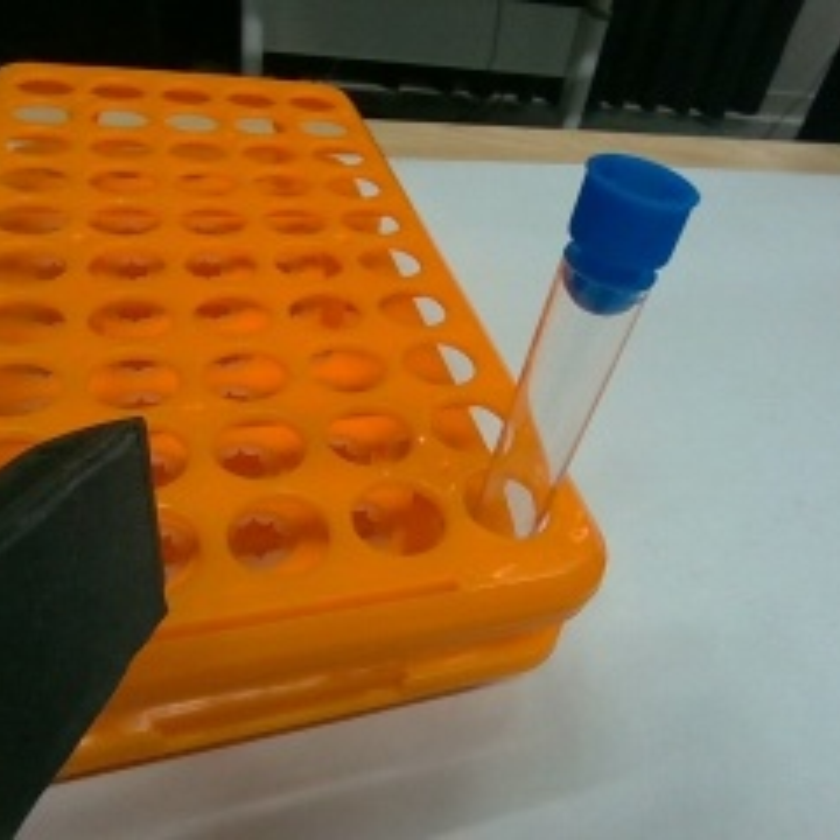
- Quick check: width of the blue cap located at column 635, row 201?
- around 1.4 cm
